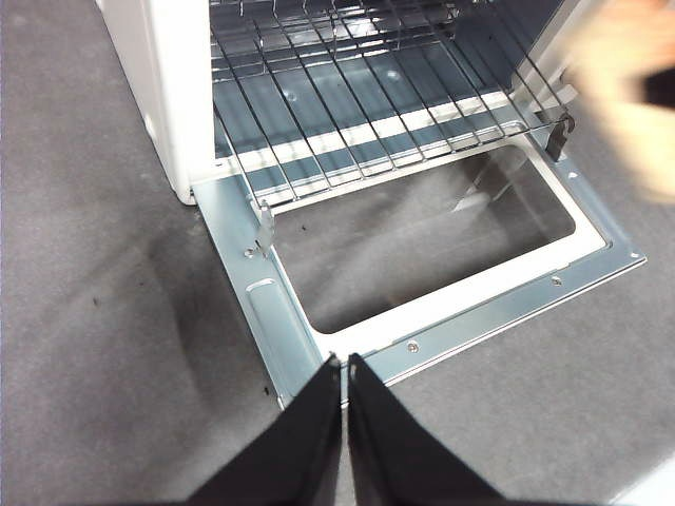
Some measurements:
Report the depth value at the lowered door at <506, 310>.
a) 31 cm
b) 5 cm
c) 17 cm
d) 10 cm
a)
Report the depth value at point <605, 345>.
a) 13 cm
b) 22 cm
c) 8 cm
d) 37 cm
d)
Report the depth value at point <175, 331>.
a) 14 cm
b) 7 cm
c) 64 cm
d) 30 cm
d)
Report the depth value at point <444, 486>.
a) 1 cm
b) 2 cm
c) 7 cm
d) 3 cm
c)
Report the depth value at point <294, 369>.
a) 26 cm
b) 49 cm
a)
